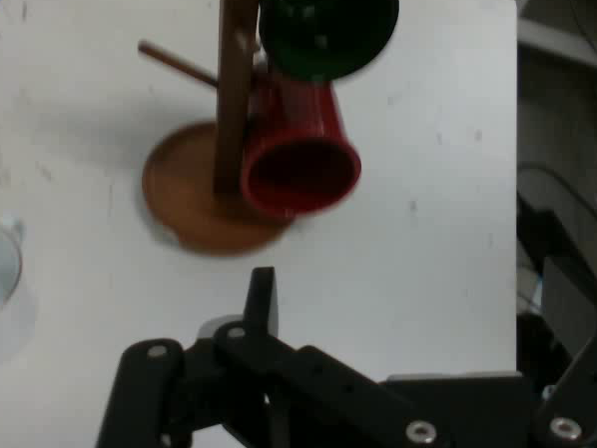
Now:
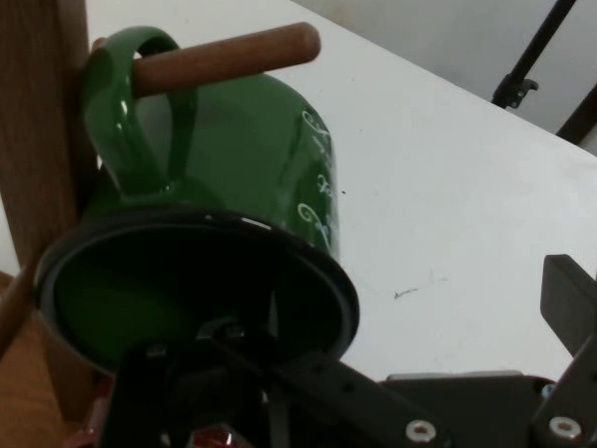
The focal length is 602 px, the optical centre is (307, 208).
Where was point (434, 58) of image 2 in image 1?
out of view
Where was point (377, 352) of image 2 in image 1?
[382, 139]
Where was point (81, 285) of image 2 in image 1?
[268, 39]
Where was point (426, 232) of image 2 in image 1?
[393, 66]
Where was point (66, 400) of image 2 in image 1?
[220, 171]
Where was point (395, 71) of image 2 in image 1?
out of view
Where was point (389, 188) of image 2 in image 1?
hidden
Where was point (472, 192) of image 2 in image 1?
[417, 36]
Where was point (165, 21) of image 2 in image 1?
out of view
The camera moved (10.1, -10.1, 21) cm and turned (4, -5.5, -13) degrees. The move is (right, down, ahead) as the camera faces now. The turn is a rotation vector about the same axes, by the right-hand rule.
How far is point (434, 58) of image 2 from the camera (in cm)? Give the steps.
Same point in image 1: out of view, so can't triangulate
Depth ≈ 115.0 cm
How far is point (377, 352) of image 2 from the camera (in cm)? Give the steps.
Same point in image 1: (382, 139)
Lens distortion: small
Corrected for the turn = (382, 139) rotated by (-4, 5.5, 13) degrees = (450, 206)
Disparity in y = 206 - 352 = -146 px
Pixels from centre = 206 - 208 = -2 px
Depth = (focal length · move down - pixels from centre · move ahead) / disparity = (602 · (-10.1) - (-2) · 21) / (-146) = (-6080.2 - (-42)) / (-146) = -6038.2 / (-146) = 41.4 cm
